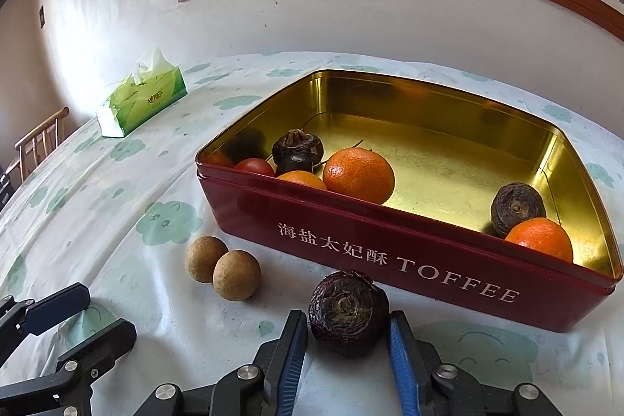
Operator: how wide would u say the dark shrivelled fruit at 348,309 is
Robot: 1.4 inches.
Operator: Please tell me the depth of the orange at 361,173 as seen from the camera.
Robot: 5.8 inches.
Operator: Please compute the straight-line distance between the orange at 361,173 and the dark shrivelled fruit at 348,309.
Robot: 3.0 inches.
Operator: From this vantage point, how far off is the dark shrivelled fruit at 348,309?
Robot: 4.4 inches.
